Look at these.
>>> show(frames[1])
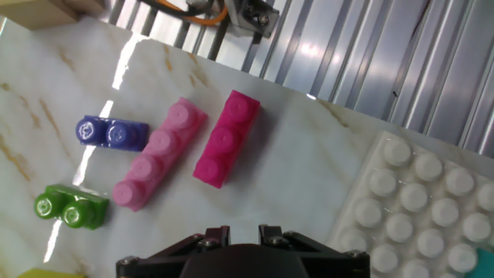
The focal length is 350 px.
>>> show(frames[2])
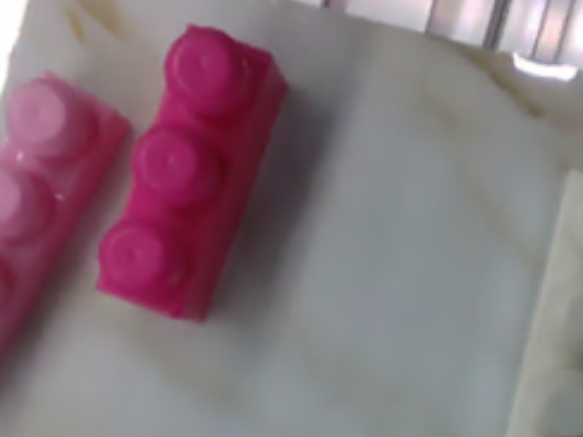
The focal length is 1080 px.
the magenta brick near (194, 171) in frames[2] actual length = 8.9 centimeters
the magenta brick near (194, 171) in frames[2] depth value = 33.9 centimeters
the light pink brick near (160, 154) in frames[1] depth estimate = 35.4 centimeters
